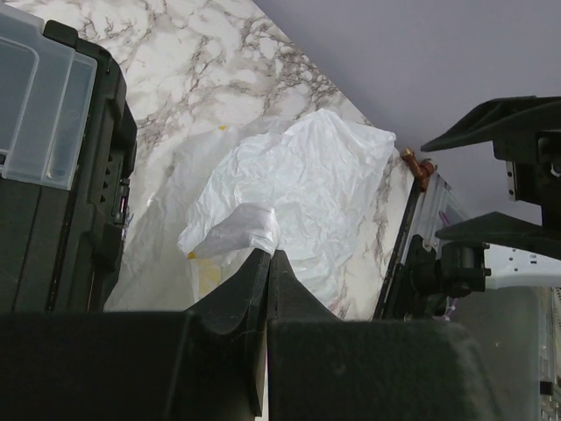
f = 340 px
more distant: the surface at (536,303) or the surface at (262,252): The surface at (536,303)
the surface at (435,316) distance from lens: 68.3 cm
range to the surface at (511,62): 60.2 cm
